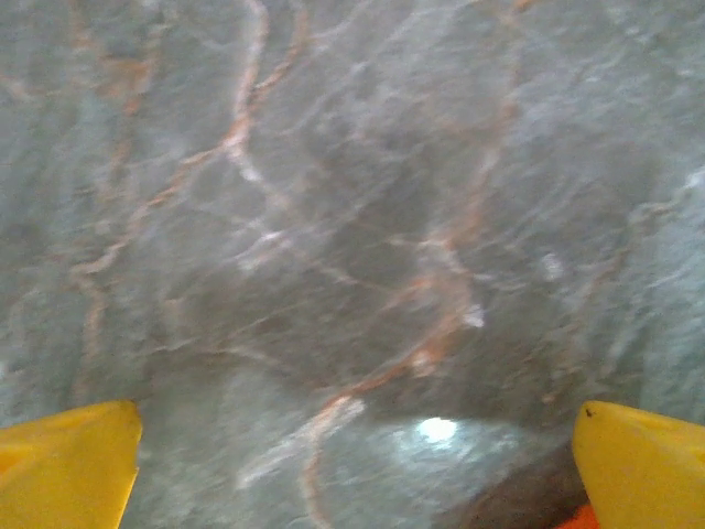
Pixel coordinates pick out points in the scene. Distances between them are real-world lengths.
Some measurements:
As the crow flies, pixel (415,336) to pixel (169,241) is 2.4 in.
As the crow flies, pixel (170,476) to pixel (614,237) is 4.8 in.
As the crow flies, pixel (186,21) to pixel (223,374) is 3.1 in.
The estimated depth of pixel (186,21) from the camera is 3.5 in.
Pixel (415,336) has a depth from the camera of 4.0 in.
From the lens, pixel (628,181) is about 3.7 in away.
Measured from the camera, pixel (170,476) is 4.3 in away.
